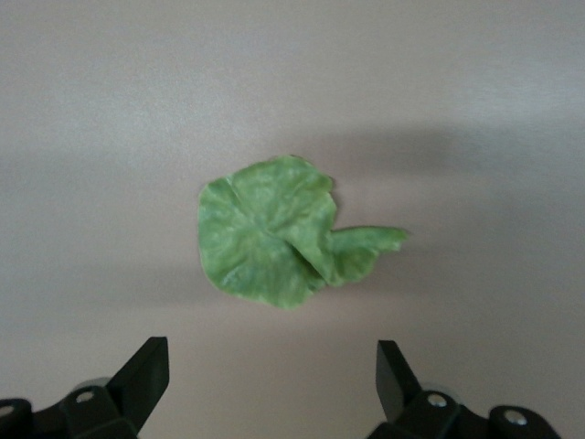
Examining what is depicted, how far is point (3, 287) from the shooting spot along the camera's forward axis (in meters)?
0.277

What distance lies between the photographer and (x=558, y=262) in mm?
260

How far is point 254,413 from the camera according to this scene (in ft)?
0.979

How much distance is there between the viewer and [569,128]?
0.779ft

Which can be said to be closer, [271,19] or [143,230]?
[271,19]

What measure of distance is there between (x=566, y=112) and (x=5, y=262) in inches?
16.55

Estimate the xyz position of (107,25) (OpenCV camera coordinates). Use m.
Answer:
(-0.123, -0.130, 0.230)

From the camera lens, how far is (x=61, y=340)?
28.7 cm

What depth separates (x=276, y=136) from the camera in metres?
0.245

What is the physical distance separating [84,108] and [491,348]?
1.154 ft

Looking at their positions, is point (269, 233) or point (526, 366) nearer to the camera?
point (269, 233)

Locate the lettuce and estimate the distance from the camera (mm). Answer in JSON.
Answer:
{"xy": [279, 231], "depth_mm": 250}

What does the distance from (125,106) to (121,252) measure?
0.351ft

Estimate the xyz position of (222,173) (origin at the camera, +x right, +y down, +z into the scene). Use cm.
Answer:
(-5.2, -3.6, 25.2)

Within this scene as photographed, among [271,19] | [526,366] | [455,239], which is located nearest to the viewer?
[271,19]

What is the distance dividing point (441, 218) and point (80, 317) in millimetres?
290

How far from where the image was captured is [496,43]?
8.91 inches

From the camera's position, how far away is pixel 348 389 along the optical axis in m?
0.290
